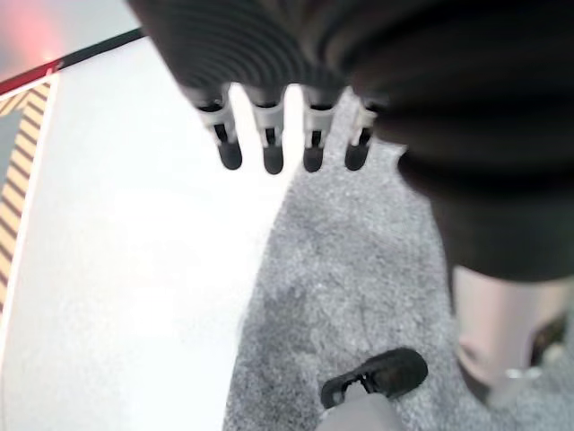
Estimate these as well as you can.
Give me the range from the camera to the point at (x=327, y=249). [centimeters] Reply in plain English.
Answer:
The camera is separated from the point at (x=327, y=249) by 62.5 centimeters.
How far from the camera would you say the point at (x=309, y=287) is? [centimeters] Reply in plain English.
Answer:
The distance from the camera to the point at (x=309, y=287) is 59.9 centimeters.
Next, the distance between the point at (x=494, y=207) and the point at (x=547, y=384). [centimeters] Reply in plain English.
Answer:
distance from the point at (x=494, y=207) to the point at (x=547, y=384) is roughly 66.8 centimeters
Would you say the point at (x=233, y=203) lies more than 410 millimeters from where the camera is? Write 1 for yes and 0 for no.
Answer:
1
